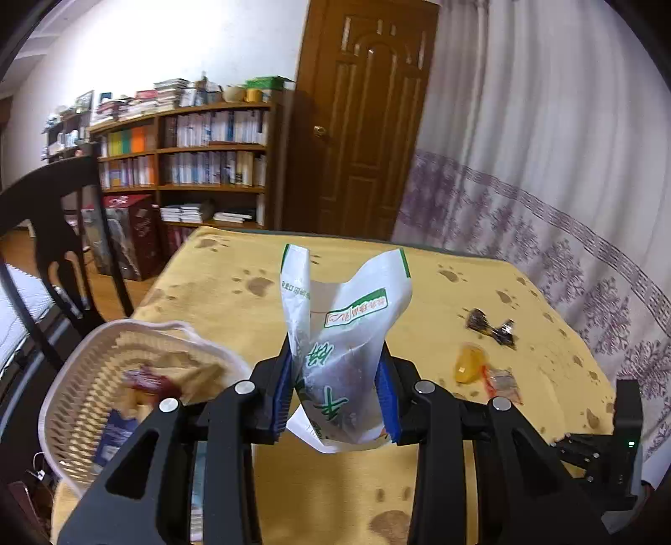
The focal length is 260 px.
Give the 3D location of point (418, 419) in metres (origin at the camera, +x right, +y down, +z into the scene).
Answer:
(0.025, 0.041, 0.063)

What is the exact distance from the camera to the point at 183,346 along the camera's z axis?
0.623 ft

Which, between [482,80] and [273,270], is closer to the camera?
[273,270]

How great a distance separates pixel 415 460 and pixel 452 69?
1551 millimetres

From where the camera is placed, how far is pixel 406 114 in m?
1.377

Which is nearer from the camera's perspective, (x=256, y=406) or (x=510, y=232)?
(x=256, y=406)

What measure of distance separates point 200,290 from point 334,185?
1.463 m

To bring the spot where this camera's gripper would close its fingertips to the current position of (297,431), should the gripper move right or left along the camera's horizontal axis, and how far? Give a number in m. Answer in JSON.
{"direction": "left", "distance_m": 0.021}

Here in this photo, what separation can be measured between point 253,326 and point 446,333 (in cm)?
27.1

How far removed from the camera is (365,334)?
0.097 meters

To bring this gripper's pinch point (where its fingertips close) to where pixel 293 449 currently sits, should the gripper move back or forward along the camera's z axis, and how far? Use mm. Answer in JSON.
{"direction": "forward", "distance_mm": 60}

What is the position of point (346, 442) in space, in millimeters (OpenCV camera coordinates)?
(6, 70, 92)

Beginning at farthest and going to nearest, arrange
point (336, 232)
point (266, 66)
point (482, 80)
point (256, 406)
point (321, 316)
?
1. point (336, 232)
2. point (266, 66)
3. point (482, 80)
4. point (321, 316)
5. point (256, 406)

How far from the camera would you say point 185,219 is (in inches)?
59.41

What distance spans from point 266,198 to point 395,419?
62.11 inches

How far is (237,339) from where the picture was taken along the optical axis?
11.14 inches

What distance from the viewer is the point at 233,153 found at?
1.370m

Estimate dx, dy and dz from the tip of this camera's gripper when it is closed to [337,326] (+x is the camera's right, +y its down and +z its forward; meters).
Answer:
(0.002, -0.014, -0.029)

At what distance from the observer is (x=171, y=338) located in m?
0.188

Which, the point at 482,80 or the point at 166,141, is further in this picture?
the point at 166,141

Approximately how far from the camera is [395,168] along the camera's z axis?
157.4 cm

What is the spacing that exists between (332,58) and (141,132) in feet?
4.610

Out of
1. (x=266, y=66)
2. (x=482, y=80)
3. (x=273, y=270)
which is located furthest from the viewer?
(x=266, y=66)

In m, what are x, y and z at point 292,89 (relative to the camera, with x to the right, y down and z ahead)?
(-0.256, -1.156, 1.298)

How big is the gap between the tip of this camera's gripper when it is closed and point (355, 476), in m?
0.151

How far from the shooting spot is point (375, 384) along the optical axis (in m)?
0.094

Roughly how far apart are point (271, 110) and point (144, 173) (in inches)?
41.10
